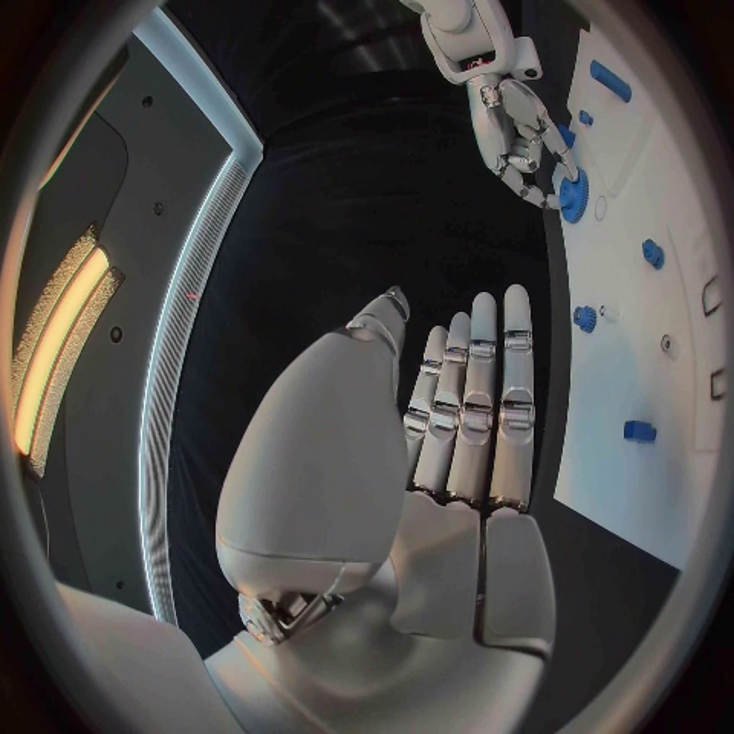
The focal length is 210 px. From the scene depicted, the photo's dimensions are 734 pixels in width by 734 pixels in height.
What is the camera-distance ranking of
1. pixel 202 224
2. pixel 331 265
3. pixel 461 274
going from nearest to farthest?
pixel 461 274
pixel 331 265
pixel 202 224

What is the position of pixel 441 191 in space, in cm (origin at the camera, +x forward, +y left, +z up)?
(60.5, -24.8, 48.9)

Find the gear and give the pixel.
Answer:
(574, 193)

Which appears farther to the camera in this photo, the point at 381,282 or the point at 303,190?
the point at 303,190

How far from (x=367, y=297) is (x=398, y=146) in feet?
2.04

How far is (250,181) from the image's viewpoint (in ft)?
3.63

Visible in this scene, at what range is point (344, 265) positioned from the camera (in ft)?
2.23

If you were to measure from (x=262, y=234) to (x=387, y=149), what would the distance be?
68.3 centimetres

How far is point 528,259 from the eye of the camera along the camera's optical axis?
530mm

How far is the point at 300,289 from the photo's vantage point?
0.72 metres

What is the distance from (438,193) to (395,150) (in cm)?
31.0

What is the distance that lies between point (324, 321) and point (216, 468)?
0.72m

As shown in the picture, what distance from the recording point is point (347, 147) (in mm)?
809

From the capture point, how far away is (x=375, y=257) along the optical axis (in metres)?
0.64

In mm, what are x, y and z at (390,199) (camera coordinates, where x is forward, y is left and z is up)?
(667, -75, 490)

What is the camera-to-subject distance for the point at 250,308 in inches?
31.74

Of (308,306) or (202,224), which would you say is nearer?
(308,306)

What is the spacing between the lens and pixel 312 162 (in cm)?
87.1
